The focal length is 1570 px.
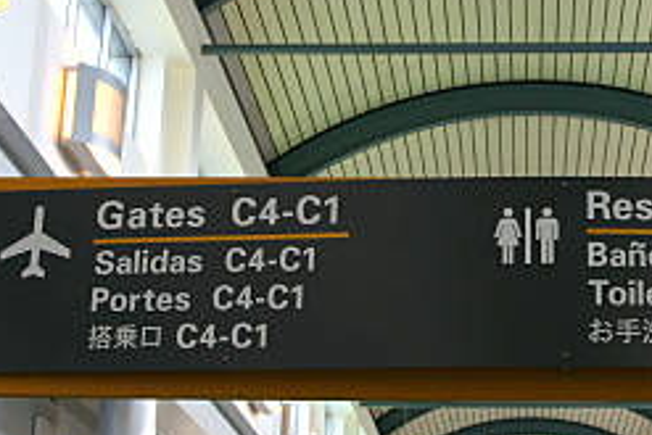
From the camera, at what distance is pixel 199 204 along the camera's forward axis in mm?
6303

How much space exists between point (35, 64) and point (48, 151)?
612 millimetres

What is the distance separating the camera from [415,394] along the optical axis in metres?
6.19

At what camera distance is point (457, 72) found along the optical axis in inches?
719

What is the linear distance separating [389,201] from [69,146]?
17.6 feet

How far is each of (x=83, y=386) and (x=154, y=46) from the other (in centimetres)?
890

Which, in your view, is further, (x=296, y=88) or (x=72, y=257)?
(x=296, y=88)

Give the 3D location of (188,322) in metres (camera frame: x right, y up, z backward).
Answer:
(-0.52, -0.40, -6.09)

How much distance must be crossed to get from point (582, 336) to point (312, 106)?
1261cm

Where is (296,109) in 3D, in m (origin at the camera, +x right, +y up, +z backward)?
(-0.33, 1.25, -18.27)

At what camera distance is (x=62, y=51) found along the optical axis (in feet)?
37.6

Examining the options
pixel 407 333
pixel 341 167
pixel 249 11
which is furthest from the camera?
pixel 341 167

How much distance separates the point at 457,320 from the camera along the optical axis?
5954 mm

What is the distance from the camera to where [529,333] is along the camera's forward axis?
5.90 metres

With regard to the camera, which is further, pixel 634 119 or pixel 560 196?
pixel 634 119

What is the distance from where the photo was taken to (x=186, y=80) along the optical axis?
49.9ft

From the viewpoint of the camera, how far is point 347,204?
622cm

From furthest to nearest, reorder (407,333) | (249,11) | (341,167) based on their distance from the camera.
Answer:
(341,167), (249,11), (407,333)

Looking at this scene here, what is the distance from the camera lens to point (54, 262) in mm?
6251

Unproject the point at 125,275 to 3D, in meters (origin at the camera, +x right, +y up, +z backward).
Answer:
(-0.77, -0.22, -6.21)

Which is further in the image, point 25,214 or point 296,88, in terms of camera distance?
point 296,88

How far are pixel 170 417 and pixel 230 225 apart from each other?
964cm

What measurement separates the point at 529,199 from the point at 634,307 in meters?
0.59
